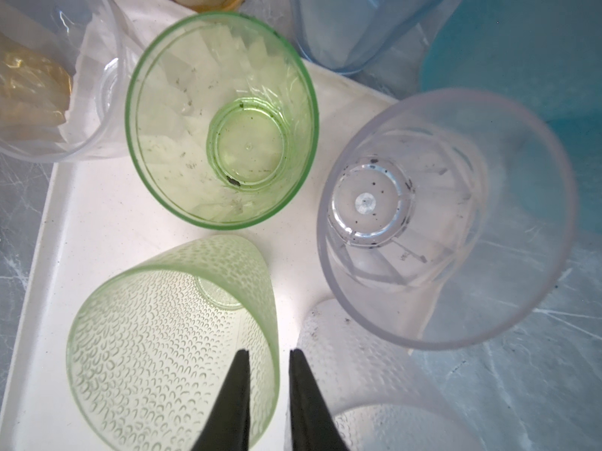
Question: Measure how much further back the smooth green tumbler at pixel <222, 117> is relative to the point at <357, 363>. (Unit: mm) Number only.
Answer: 47

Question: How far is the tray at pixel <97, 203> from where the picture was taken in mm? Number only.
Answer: 168

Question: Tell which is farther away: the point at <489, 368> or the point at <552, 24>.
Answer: point at <489, 368>

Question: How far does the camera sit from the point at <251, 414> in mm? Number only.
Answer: 93

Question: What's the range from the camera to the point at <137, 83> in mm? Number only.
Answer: 87

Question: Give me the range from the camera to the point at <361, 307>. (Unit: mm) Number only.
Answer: 99

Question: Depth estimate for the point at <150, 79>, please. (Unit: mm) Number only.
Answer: 90

